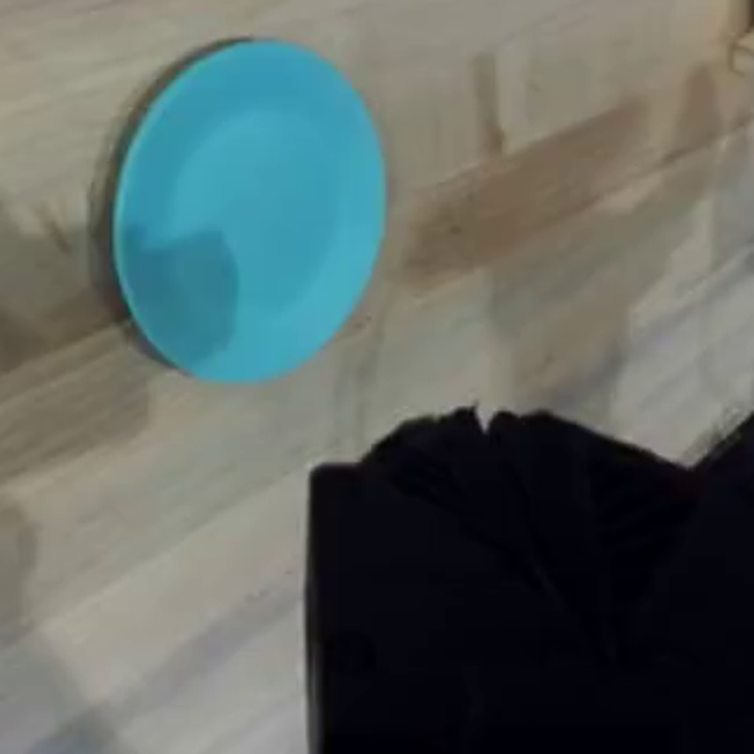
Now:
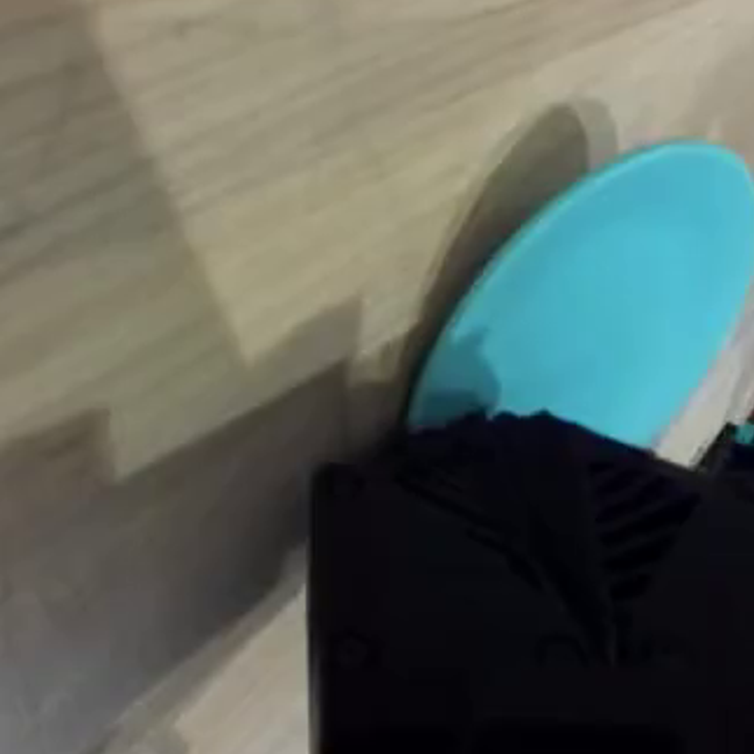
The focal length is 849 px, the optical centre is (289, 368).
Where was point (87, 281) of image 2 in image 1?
out of view
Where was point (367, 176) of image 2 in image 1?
[13, 56]
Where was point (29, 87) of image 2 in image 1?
out of view
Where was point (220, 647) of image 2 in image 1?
out of view
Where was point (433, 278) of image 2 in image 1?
[115, 138]
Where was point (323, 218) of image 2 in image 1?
out of view
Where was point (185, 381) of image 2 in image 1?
out of view
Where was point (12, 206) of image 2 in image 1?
out of view
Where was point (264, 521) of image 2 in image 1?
out of view
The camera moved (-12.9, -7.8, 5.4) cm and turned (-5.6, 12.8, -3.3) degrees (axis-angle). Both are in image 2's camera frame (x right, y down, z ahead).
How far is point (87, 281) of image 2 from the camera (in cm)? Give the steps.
In image 1: out of view, so can't triangulate
Estimated depth ≈ 10.4 cm
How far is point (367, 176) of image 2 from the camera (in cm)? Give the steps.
In image 1: (13, 56)
Lens distortion: small
Without the rotation = (13, 56) rotated by (5.6, -12.8, 3.3) degrees = (-212, -107)
Disparity in x = -212 − 367 = -579 px
Pixels from centre = -212 − 289 = -501 px
Depth = (focal length × move right − pixels from centre × move ahead) ÷ disparity = (849 × (-12.9) − (-501) × 5.4) ÷ (-579) = (-10952.1 − (-2705.4)) ÷ (-579) = -8246.7 ÷ (-579) = 14.2 cm
